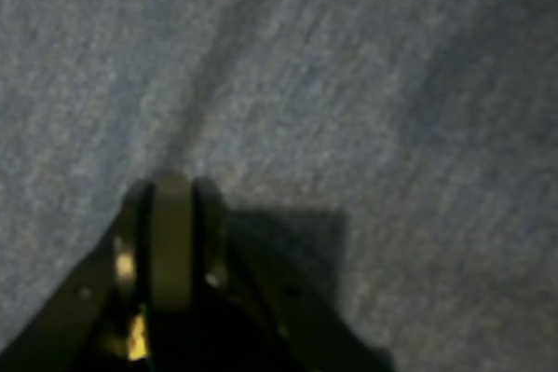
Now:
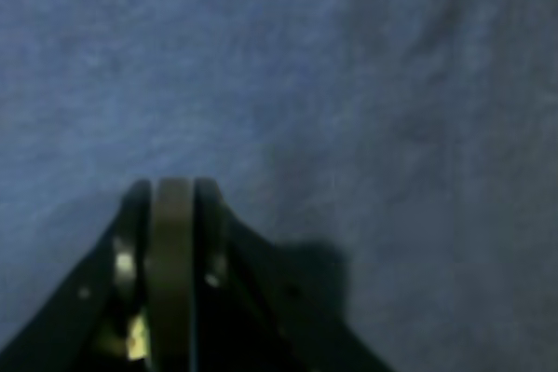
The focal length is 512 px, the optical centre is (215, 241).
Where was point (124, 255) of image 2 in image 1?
on the gripper
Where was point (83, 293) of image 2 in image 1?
on the gripper
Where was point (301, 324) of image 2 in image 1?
on the gripper
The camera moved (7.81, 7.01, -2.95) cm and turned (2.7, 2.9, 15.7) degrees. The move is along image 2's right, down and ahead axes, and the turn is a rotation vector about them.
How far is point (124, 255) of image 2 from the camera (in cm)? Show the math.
Same point in image 1: it moves with the camera, so can't triangulate
Depth ≈ 8.9 cm
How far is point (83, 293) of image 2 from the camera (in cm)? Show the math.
Same point in image 1: it moves with the camera, so can't triangulate
Depth ≈ 8.2 cm
